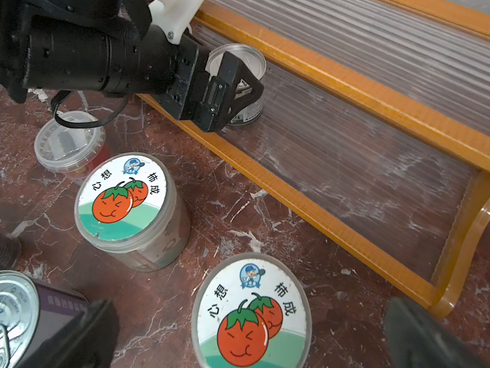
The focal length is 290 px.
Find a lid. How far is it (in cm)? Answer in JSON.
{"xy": [252, 322], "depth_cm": 19.7}
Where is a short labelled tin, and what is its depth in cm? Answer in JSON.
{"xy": [6, 311], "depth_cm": 21.0}
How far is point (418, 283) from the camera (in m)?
0.263
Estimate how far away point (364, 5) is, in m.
0.269
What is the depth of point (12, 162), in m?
0.373
